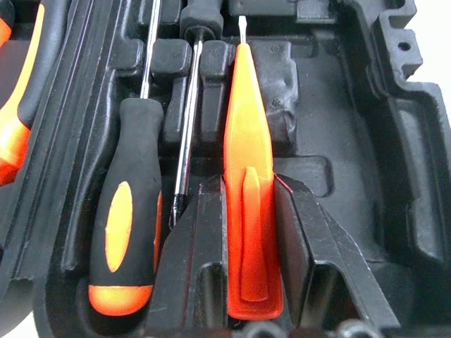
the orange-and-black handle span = 0.077 meters
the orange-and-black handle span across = 0.021 meters
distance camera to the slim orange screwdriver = 0.086 meters
